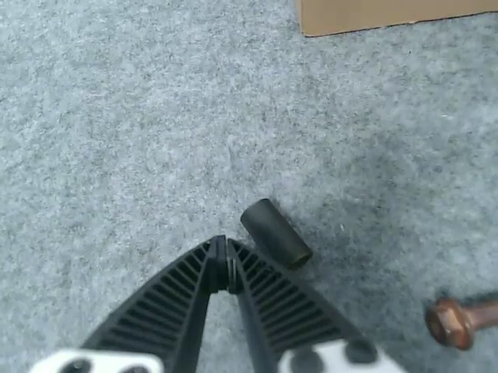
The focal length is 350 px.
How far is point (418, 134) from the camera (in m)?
0.187
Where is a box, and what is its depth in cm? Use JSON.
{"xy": [322, 17], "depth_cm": 21.2}
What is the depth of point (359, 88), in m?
0.204
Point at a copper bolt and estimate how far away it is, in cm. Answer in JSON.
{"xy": [452, 322], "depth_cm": 13.6}
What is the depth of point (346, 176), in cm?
18.3
